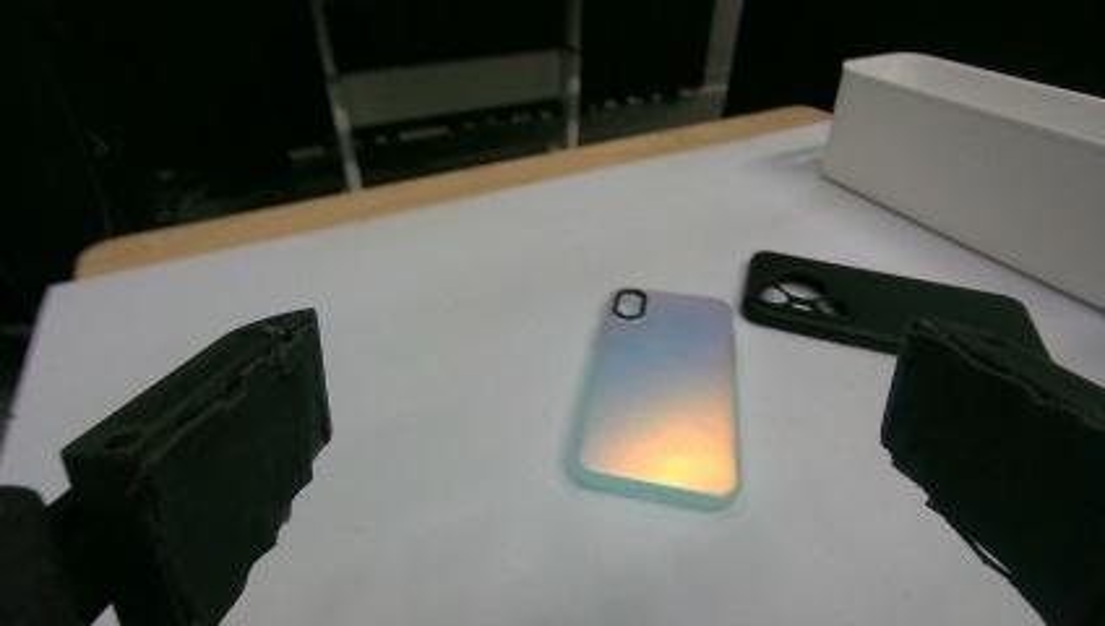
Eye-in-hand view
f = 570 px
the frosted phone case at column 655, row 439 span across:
7.6 cm
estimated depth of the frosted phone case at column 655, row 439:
26.4 cm
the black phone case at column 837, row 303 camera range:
34.4 cm
